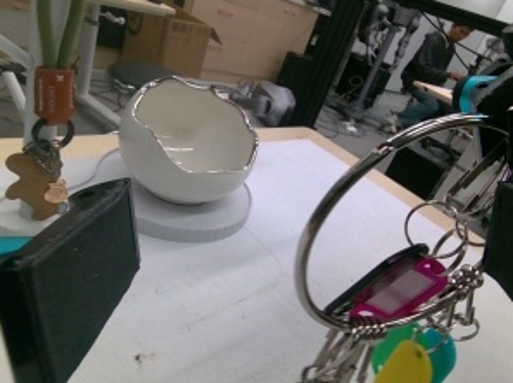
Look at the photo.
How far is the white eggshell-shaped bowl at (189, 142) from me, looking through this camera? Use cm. Maybe 42.6 cm.
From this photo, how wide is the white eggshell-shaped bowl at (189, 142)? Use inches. 5.0 in, roughly.
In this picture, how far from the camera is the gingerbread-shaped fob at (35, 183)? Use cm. Somewhere near 27.0 cm.
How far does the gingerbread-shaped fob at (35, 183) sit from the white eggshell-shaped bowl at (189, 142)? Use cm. 17.9 cm or so.
